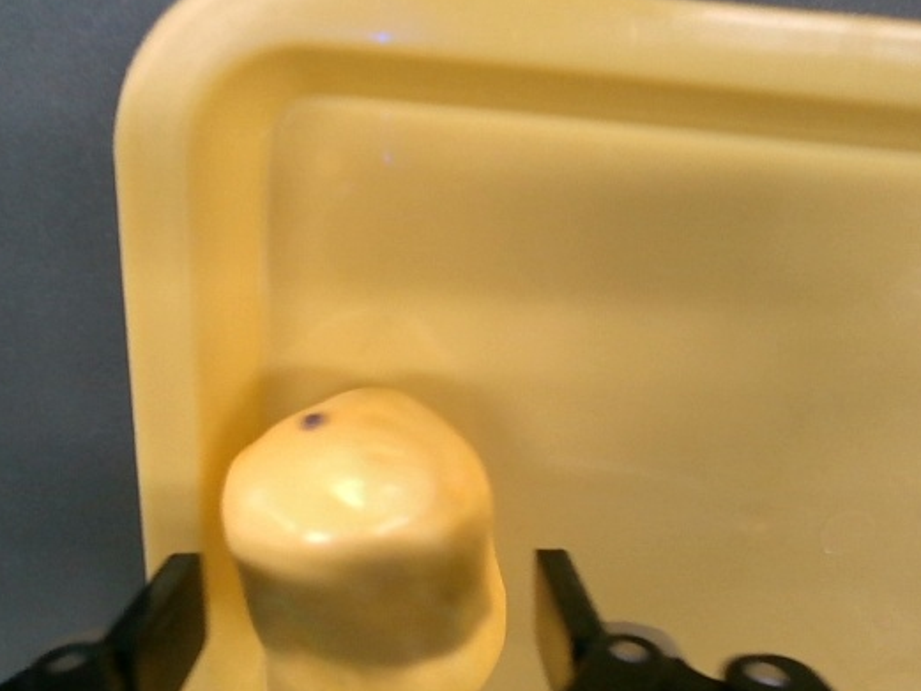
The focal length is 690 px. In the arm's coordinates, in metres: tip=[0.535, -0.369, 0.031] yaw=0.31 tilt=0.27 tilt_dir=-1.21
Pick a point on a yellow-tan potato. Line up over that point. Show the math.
Yellow-tan potato: at (366, 545)
Going straight down, the gripper lands at: (370, 605)
Offset right in the picture ≈ 0.001 m
Offset up in the picture ≈ 0.026 m
Picture right, in the arm's axes = (cos(yaw), sin(yaw)) = (cos(0.31), sin(0.31)) = (0.952, 0.305)
Picture up, in the arm's axes = (-sin(yaw), cos(yaw)) = (-0.305, 0.952)
Move = offset right × picture right + offset up × picture up = 0.001 × (0.952, 0.305) + 0.026 × (-0.305, 0.952) = (-0.007, 0.025) m
Goal = tip + move = (0.535, -0.369) + (-0.007, 0.025) = (0.528, -0.344) m
Distance to move = √((-0.007)² + 0.025²) = 0.026 m
Already lined up (within 0.02 m)? 0.026 ≥ 0.02, so no
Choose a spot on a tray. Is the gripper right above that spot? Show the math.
Tray: at (693, 269)
Going straight down, the gripper lands at: (370, 605)
Offset right in the picture ≈ 0.083 m
Offset up in the picture ≈ 0.072 m
Picture right, in the arm's axes = (cos(yaw), sin(yaw)) = (cos(0.31), sin(0.31)) = (0.952, 0.305)
Picture up, in the arm's axes = (-sin(yaw), cos(yaw)) = (-0.305, 0.952)
Move = offset right × picture right + offset up × picture up = 0.083 × (0.952, 0.305) + 0.072 × (-0.305, 0.952) = (0.057, 0.094) m
Goal = tip + move = (0.535, -0.369) + (0.057, 0.094) = (0.592, -0.275) m
Distance to move = √(0.057² + 0.094²) = 0.110 m
Lined up (within 0.02 m)? 0.110 ≥ 0.02, so no
